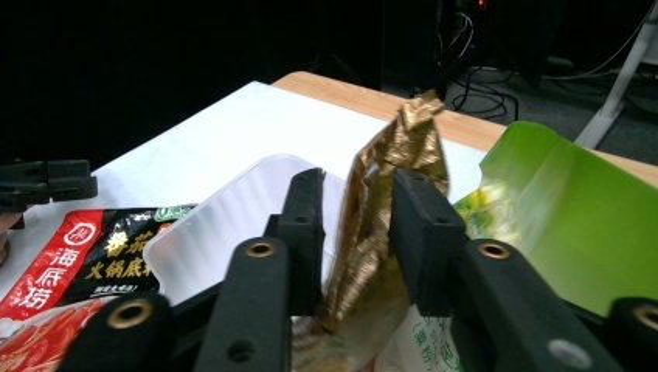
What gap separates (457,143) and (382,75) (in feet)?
4.627

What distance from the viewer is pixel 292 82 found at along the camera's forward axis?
59.6 centimetres

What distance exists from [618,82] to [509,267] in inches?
63.71

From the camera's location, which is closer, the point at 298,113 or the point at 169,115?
the point at 298,113

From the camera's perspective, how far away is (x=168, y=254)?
0.230 m

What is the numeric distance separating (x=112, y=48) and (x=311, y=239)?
1.072 meters

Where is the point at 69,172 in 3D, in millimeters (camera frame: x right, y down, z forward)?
(-297, -15, 384)

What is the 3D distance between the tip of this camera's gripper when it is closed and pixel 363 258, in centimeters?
2.2

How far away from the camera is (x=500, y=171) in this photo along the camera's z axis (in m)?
0.156

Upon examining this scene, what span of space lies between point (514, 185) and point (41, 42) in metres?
1.048

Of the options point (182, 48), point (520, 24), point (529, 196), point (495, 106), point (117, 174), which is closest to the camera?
point (529, 196)

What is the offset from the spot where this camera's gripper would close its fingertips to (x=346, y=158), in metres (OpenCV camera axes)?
(0.012, -0.037, 0.277)

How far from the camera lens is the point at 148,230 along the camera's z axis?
32.1 cm

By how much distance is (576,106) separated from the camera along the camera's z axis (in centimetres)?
146.7

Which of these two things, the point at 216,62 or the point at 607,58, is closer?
the point at 216,62

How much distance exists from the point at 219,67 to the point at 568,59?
163.7 centimetres

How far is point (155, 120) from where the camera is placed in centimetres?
105.0

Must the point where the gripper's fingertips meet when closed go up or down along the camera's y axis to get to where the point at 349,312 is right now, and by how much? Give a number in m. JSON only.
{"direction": "down", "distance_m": 0.029}

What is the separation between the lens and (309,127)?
44.8 cm

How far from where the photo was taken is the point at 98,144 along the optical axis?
95.0 cm

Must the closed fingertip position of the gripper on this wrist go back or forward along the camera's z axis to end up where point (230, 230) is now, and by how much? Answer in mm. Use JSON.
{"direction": "forward", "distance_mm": 151}

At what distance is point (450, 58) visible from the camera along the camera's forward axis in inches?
67.27

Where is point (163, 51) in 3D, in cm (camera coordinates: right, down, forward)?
(-49.1, -40.0, 100.1)

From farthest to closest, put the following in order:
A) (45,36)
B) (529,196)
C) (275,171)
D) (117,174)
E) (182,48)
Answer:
1. (182,48)
2. (45,36)
3. (117,174)
4. (275,171)
5. (529,196)

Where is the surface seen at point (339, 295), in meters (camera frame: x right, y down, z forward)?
(0.003, 0.030, 0.093)

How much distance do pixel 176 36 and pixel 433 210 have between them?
1.151m

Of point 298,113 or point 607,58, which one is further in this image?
point 607,58
